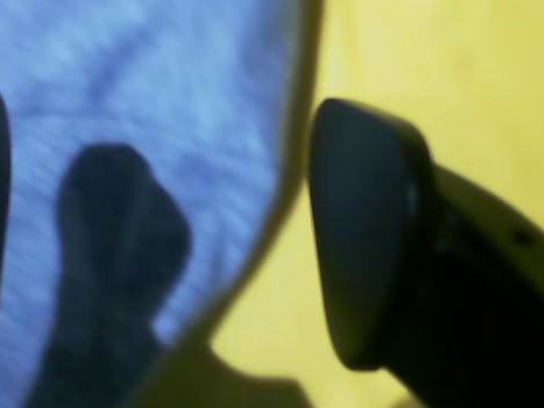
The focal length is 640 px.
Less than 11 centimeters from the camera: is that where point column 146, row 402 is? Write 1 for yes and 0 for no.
0
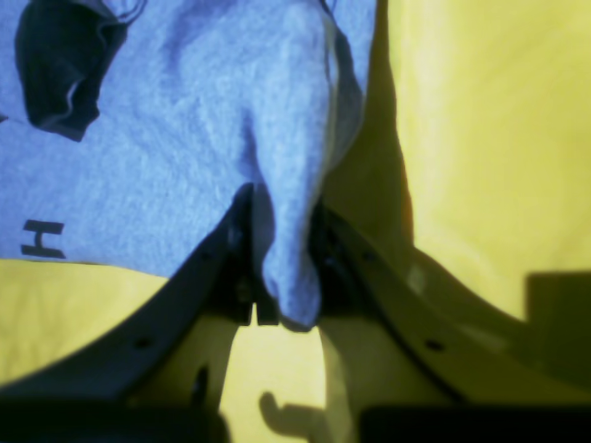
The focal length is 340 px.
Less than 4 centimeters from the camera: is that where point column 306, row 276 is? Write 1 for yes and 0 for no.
0
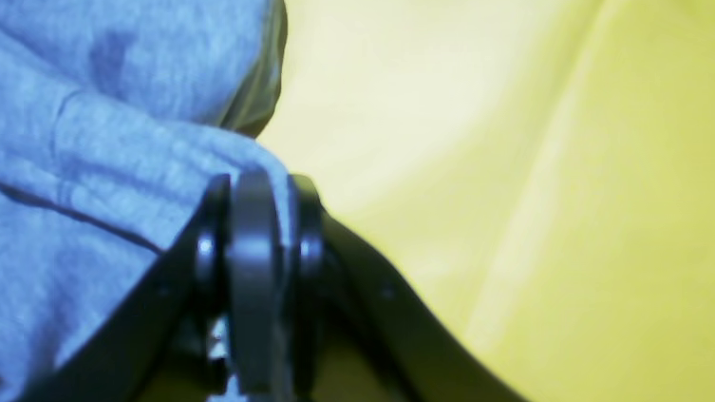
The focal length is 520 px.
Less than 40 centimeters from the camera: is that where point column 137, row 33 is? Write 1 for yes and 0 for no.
1
